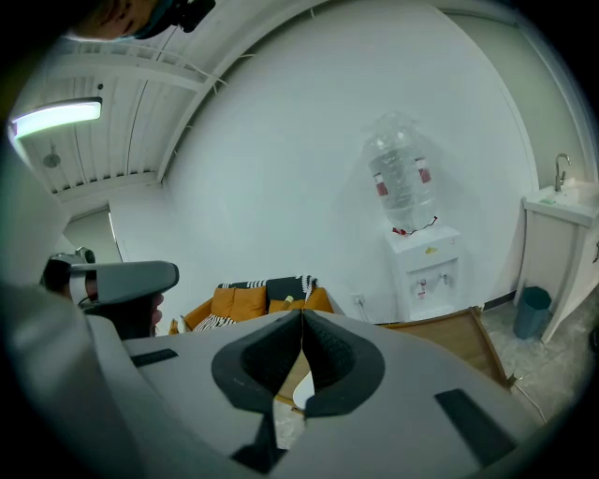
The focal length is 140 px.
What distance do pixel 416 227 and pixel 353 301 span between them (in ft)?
2.432

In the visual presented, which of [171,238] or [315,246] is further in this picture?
[171,238]

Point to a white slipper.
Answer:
[301, 394]

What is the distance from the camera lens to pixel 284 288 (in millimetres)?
1201

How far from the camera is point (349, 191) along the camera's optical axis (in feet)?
2.622

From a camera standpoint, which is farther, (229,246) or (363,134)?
(229,246)

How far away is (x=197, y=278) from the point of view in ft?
7.312

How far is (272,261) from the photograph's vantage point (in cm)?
126.3

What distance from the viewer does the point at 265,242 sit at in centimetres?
123.2

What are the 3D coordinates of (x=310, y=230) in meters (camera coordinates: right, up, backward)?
(0.066, 0.070, -1.001)

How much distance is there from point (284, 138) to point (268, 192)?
0.414 meters

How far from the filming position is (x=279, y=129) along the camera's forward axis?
858mm

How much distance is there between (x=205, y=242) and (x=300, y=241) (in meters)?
1.485

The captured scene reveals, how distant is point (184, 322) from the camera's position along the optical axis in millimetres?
1368

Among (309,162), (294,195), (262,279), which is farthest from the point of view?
(262,279)

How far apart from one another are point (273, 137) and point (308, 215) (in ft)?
2.121

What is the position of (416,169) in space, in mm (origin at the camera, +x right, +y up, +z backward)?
(448, 276, -426)

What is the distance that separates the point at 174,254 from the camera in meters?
1.988
